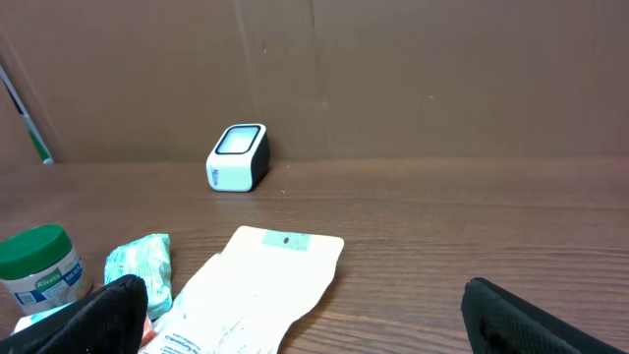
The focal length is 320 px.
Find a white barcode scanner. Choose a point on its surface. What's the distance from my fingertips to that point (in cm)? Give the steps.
Where the fingertips would meet: pixel (311, 293), depth ~ 9.5 cm
White barcode scanner: pixel (239, 158), depth ~ 54.7 cm
Ahead = object depth - fingertip depth = 54.7 - 9.5 = 45.2 cm
Right of the fingertips ~ -12.4 cm
Down from the fingertips ~ -6.4 cm
Distance = sqrt(ahead**2 + right**2 + down**2) = sqrt(45.2**2 + (-12.4)**2 + (-6.4)**2) = 47.3 cm
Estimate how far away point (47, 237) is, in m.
0.345
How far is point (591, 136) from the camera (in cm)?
50.8
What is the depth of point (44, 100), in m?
0.814
